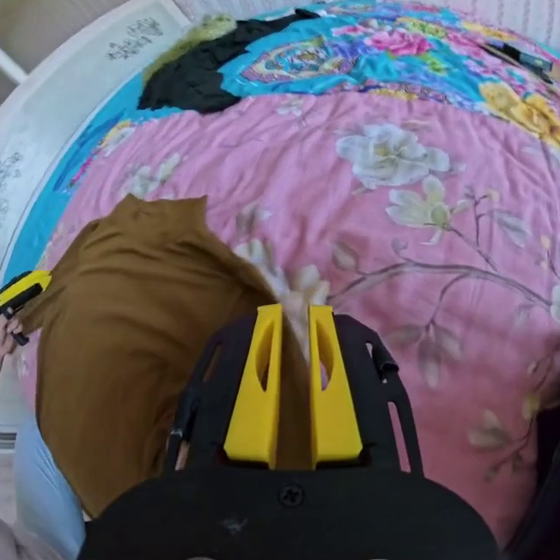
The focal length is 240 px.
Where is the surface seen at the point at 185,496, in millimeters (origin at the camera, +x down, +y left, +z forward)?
(48, 22, 38)

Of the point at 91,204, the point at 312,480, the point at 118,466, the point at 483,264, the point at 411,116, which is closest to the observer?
the point at 312,480

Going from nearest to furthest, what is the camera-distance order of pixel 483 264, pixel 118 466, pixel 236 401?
1. pixel 236 401
2. pixel 483 264
3. pixel 118 466

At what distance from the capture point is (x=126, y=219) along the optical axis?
34.4 centimetres

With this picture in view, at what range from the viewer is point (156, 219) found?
0.319 metres

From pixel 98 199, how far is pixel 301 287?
49.8cm

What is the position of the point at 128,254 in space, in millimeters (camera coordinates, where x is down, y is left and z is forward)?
(-42, 224, 319)

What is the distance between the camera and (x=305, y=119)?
1.000 ft

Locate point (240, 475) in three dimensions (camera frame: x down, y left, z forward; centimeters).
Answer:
(4.4, 1.0, 4.4)

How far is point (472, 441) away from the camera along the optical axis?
5.09 inches

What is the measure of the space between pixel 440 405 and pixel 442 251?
13.3 centimetres

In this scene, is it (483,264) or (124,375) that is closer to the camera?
(483,264)

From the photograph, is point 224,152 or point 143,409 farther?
point 224,152

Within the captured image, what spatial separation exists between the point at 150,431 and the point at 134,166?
0.473 m

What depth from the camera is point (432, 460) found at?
134mm

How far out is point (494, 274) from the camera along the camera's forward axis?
0.163 m

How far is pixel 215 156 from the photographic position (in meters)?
0.326

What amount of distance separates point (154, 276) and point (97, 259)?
0.166m

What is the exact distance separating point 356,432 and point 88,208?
0.630 m

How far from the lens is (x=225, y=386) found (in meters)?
0.073

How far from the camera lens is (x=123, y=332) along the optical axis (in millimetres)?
277

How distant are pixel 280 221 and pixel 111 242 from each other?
291 millimetres
